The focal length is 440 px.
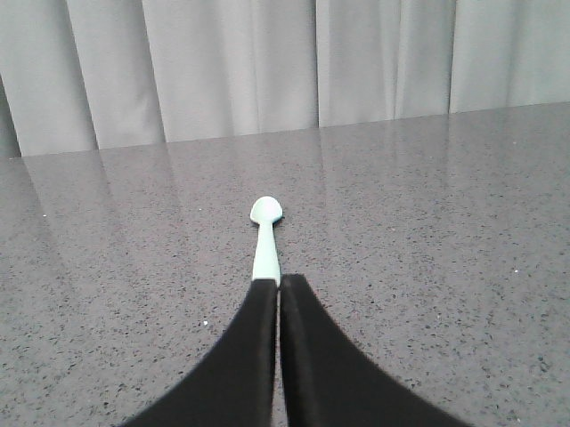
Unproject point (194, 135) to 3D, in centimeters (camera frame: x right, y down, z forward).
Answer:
(-14.1, -10.4, 77.9)

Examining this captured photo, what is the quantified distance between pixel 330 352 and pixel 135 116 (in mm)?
744

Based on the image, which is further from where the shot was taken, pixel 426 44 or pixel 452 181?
pixel 426 44

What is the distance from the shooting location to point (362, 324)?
28.6 centimetres

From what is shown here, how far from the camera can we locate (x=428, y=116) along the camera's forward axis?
76.3 cm

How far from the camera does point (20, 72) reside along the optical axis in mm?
728

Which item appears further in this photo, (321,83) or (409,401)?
(321,83)

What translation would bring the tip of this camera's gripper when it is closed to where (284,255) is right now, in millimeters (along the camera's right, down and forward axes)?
(8, 22, 255)

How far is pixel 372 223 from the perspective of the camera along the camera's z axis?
41.4 cm

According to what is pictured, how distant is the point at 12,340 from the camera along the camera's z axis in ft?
1.01

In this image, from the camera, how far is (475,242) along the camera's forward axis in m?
0.37

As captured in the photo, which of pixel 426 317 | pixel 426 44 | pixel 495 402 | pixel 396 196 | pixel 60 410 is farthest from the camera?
pixel 426 44

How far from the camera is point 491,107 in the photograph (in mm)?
771

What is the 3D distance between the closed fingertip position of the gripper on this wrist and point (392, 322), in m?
0.19

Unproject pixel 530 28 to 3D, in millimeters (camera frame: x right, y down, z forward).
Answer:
(427, -277, 744)

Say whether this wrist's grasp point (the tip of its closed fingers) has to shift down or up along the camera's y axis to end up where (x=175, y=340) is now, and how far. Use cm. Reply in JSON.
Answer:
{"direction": "down", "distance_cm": 6.5}

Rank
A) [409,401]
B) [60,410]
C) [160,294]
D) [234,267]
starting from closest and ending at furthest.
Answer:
[409,401] < [60,410] < [160,294] < [234,267]

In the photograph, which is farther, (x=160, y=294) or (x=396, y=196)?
(x=396, y=196)

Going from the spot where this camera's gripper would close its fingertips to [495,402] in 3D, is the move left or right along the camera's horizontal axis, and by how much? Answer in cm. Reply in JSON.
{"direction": "right", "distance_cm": 11.0}

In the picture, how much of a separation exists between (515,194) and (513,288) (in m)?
0.17

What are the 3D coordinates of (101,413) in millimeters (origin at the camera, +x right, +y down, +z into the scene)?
(-94, 119, 242)

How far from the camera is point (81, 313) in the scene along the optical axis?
329mm

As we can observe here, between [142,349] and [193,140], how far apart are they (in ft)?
1.73

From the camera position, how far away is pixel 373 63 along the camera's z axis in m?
0.75

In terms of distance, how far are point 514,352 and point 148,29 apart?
26.25 inches

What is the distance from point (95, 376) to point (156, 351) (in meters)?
0.04

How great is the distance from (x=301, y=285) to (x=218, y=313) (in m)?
0.21
